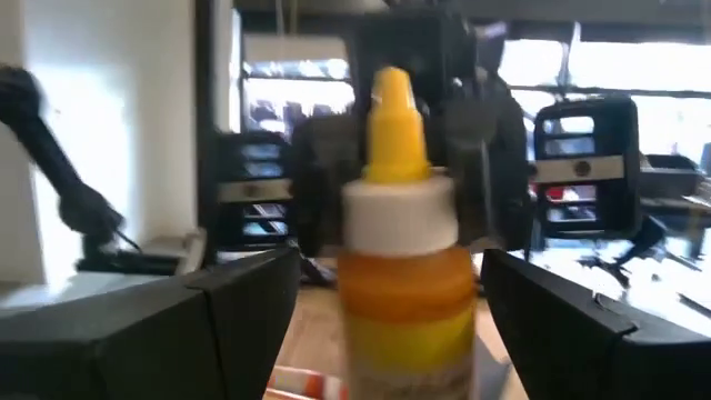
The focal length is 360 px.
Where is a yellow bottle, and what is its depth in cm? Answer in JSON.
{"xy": [406, 276], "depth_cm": 7.8}
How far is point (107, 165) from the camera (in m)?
2.984
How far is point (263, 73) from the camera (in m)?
3.526
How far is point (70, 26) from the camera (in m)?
2.520
